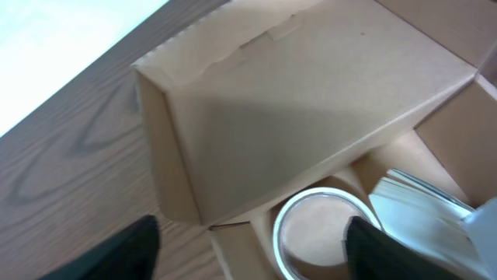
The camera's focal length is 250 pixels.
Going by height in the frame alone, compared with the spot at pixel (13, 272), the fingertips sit higher.
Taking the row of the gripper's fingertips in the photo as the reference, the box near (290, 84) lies above it.
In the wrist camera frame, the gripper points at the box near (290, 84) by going up.
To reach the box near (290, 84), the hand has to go right.
